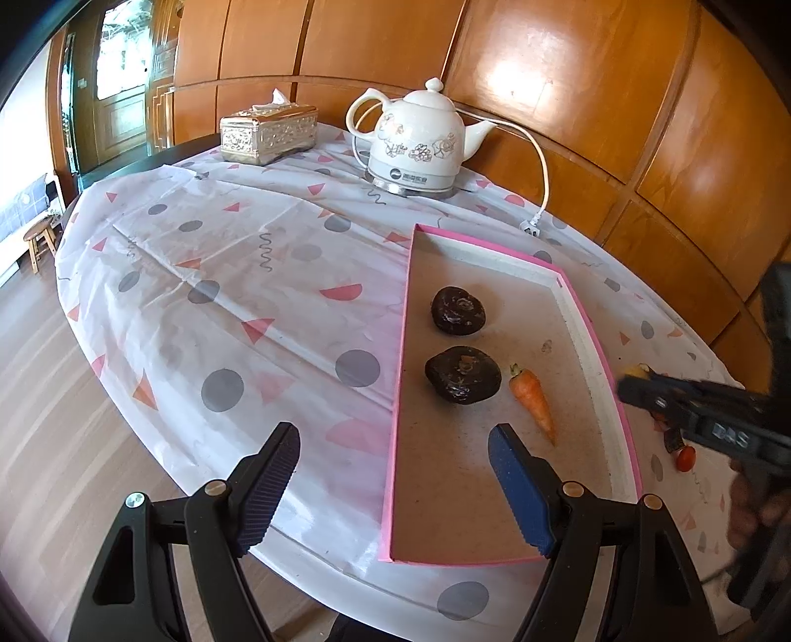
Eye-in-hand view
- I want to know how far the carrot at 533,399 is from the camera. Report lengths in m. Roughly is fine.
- 0.20 meters
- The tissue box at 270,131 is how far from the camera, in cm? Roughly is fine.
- 40 centimeters
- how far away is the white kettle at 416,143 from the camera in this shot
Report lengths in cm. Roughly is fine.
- 37 centimeters
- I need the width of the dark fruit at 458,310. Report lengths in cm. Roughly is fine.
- 4 centimeters
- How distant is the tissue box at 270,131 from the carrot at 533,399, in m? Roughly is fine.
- 0.56 meters
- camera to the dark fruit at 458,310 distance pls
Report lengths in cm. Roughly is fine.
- 23 centimeters
